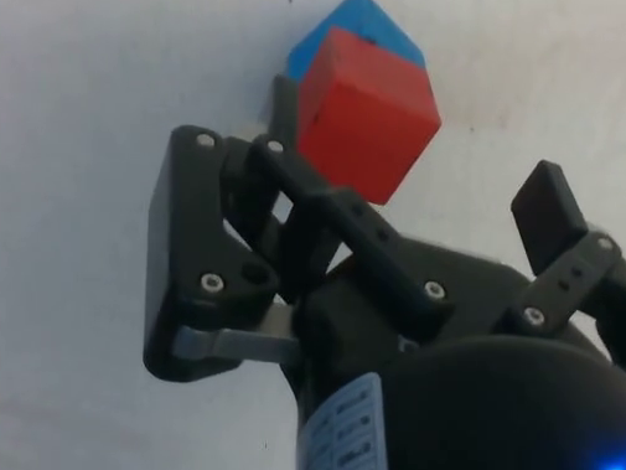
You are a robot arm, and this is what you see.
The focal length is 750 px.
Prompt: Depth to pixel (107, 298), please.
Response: 19.8in.

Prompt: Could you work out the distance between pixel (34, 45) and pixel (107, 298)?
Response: 7.0in.

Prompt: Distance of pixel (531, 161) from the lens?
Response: 17.2in.

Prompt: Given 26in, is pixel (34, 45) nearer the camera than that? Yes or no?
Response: Yes.

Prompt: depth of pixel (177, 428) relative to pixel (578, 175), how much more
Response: 5.9in.

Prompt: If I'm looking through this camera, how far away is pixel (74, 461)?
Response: 24.3in.

